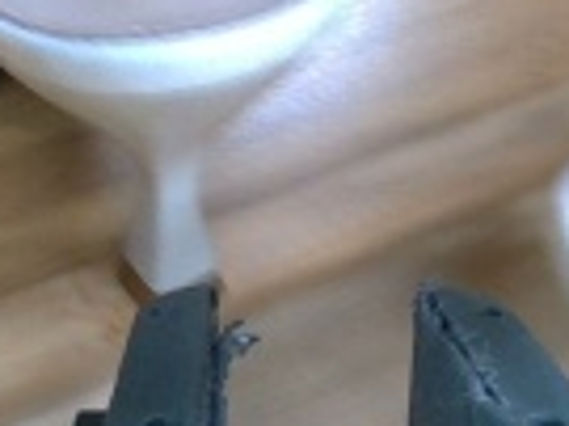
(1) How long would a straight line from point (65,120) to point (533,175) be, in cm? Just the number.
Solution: 10.9
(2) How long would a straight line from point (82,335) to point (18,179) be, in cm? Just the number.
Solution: 4.8
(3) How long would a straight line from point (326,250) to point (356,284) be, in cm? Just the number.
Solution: 1.0
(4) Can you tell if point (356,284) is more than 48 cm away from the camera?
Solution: nope
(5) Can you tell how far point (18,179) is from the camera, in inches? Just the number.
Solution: 7.8
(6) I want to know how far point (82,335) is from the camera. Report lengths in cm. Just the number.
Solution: 16.8
